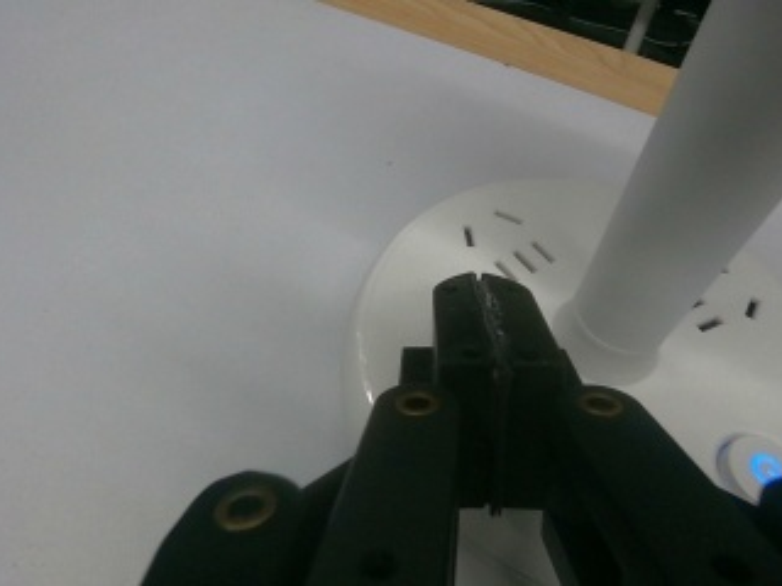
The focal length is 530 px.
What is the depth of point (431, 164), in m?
0.20
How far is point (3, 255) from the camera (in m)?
0.16
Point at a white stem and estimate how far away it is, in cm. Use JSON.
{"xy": [736, 147], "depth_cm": 7.2}
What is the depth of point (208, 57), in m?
0.24
